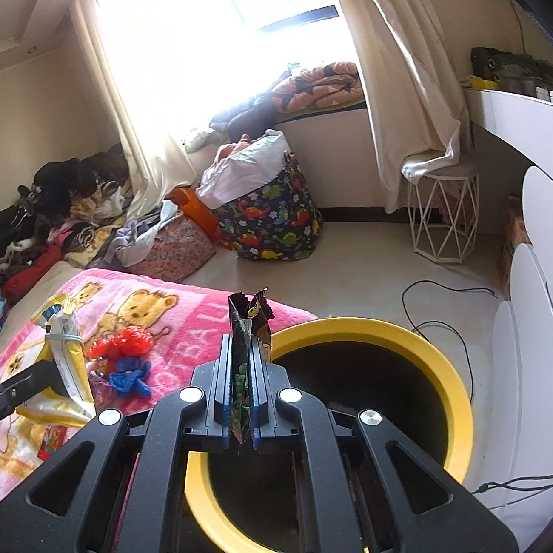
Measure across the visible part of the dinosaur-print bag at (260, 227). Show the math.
True size ≈ 48.1 cm
Edges: (234, 246), (309, 194)
Apparent size = √((309 − 234)² + (246 − 194)²) = 91 px
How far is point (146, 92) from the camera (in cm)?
140.6
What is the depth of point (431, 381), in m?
0.19
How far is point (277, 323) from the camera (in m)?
0.39
